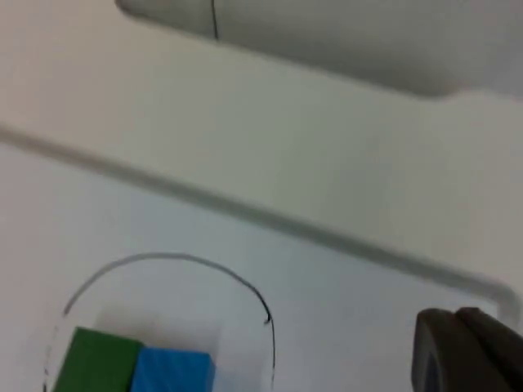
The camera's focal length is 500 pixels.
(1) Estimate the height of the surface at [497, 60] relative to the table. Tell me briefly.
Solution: Its height is 34 mm.
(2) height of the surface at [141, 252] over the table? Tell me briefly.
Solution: It's 0 mm up.
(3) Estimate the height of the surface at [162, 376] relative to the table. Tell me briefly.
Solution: It's 52 mm up.
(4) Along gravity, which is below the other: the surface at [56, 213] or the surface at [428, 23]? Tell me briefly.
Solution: It's the surface at [56, 213].
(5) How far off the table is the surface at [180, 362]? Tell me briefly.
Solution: Its height is 52 mm.
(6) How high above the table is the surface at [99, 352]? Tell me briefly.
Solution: It's 49 mm up.
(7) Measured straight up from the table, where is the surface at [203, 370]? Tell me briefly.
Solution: Its height is 51 mm.
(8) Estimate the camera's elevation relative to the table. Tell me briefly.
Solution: The camera is at 401 mm.
